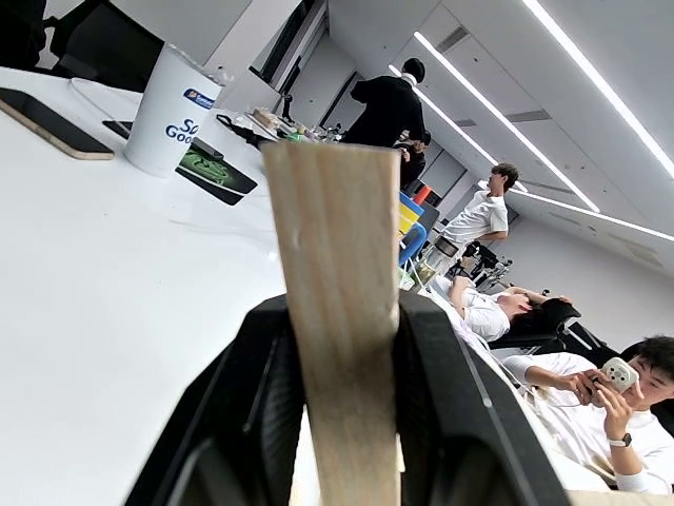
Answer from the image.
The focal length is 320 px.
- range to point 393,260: 6.5 cm.
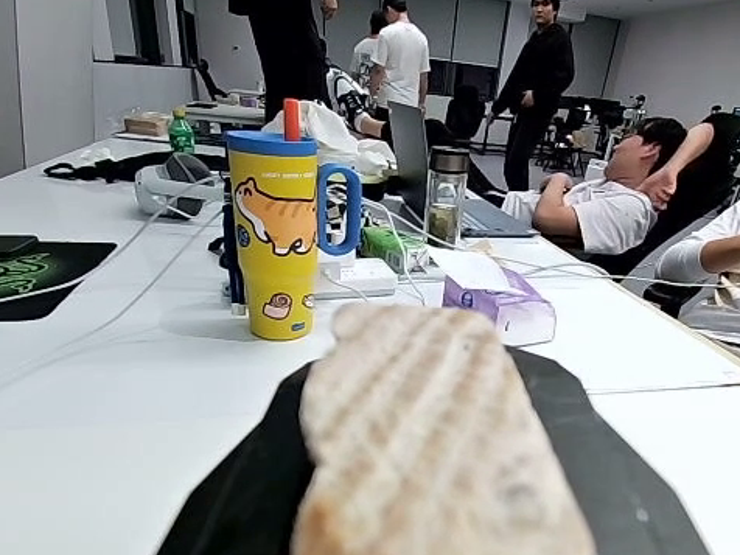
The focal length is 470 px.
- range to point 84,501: 31.7 cm.
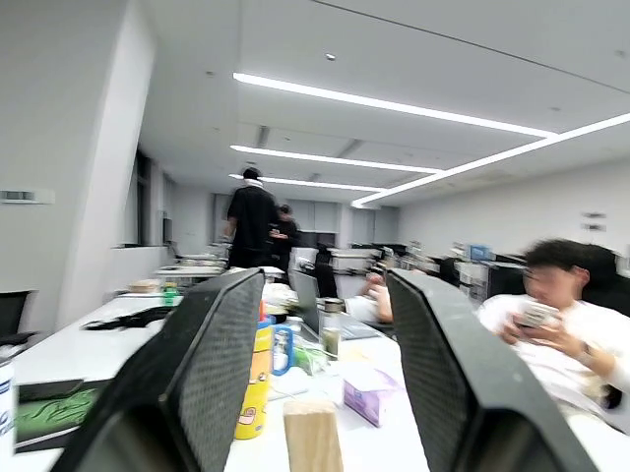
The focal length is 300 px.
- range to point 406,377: 8.3 cm.
